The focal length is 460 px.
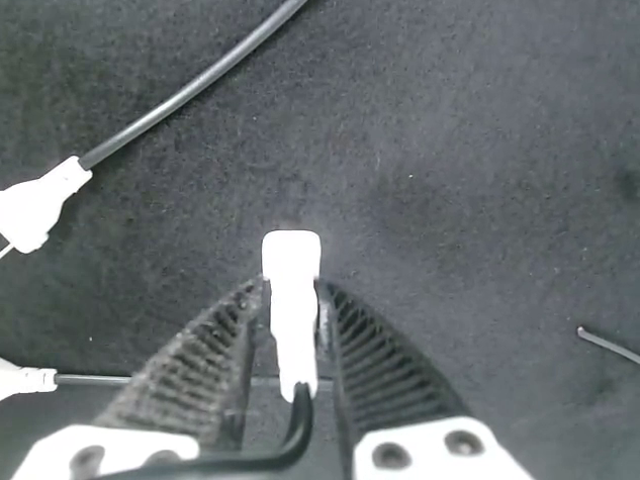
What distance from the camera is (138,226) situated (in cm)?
17.7

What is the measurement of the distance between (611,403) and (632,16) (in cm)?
16.3

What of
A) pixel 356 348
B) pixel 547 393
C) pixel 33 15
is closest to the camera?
pixel 356 348

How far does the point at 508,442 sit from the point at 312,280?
0.146 m

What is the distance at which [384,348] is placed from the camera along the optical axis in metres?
0.102

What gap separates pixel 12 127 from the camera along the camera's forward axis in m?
0.163

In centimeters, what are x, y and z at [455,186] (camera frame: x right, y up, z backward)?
(5.2, 2.1, -17.7)

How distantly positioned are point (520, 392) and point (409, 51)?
0.502 feet

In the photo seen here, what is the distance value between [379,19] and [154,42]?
0.078 meters

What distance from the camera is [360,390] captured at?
9.0 cm

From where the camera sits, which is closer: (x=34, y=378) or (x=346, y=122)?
(x=346, y=122)

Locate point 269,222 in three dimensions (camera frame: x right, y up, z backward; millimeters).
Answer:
(-20, 7, -178)

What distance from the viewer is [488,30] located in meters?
0.160

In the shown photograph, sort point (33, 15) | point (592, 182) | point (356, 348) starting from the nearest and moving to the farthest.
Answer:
1. point (356, 348)
2. point (33, 15)
3. point (592, 182)

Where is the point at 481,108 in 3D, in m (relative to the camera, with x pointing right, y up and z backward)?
(0.059, 0.048, -0.168)

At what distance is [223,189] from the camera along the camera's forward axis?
17.3 centimetres

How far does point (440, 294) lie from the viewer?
19.1 centimetres

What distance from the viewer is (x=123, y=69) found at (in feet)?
0.520

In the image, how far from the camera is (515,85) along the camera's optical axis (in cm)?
16.6

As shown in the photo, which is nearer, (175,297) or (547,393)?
(175,297)

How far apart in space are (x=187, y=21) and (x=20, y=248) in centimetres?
10.1

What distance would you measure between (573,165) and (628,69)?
0.124 ft

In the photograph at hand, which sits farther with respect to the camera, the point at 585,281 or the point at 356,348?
the point at 585,281
